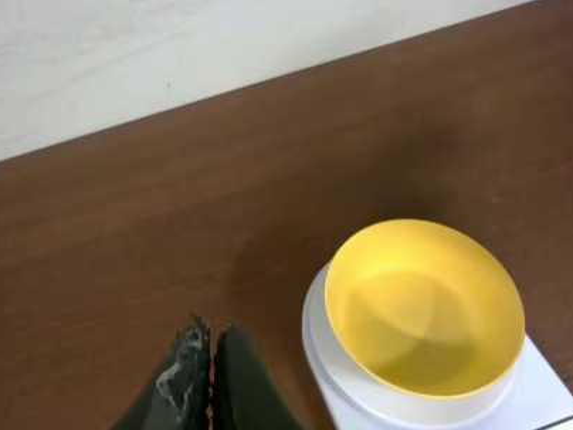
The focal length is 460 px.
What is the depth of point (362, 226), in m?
0.43
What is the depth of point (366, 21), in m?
0.55
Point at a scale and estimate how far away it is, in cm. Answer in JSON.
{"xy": [536, 413], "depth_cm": 29.9}
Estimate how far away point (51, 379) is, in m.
0.38
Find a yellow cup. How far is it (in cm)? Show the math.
Location: (423, 304)
Edges: (387, 384), (462, 234)
Size in pixels = sqrt((462 - 387)^2 + (384 - 234)^2) = 168 px
Real size: about 11.3 cm
Distance from the camera = focal length * real size / size in pixels = 460 * 11.3 / 168 = 30.9 cm
